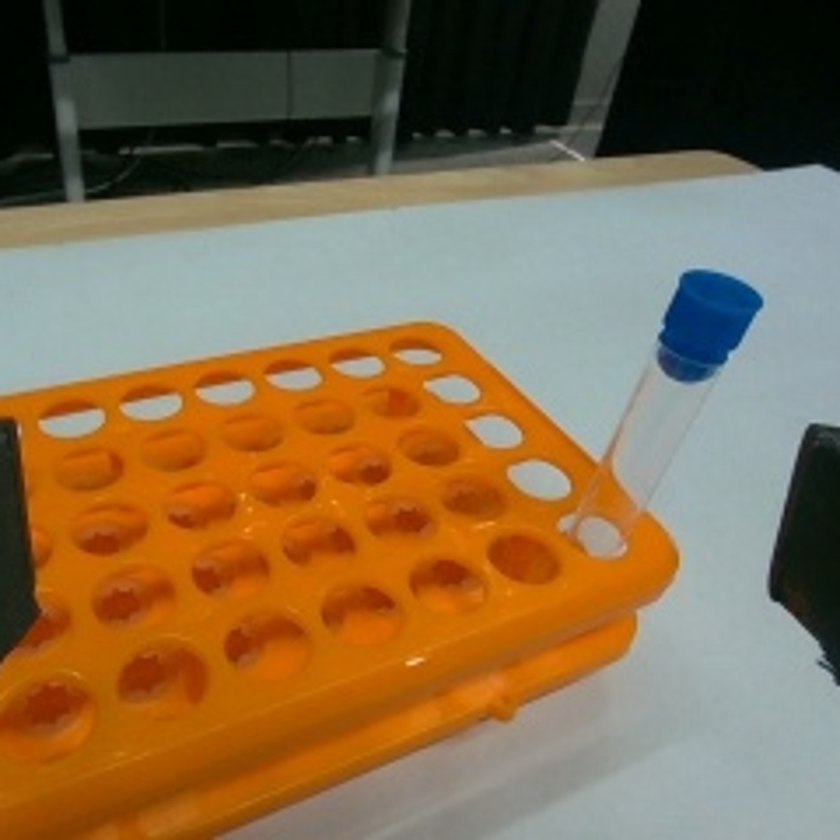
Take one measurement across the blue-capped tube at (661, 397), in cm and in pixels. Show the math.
Real span ~ 7.2 cm
Edges: (580, 544), (728, 278)
Span in pixels = sqrt((728 - 580)**2 + (544 - 278)**2) = 304 px
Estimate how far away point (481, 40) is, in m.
2.329
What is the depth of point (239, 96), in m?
1.730
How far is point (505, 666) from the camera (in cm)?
18.3
